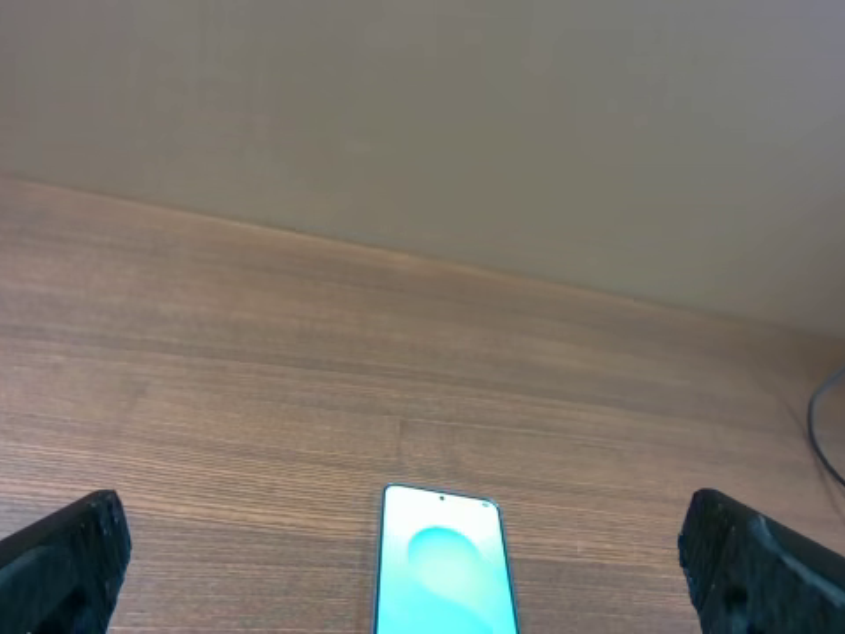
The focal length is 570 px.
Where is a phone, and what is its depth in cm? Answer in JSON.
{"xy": [446, 590], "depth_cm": 27.7}
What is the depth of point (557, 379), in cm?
48.3
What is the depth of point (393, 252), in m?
0.627
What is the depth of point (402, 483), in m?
0.338
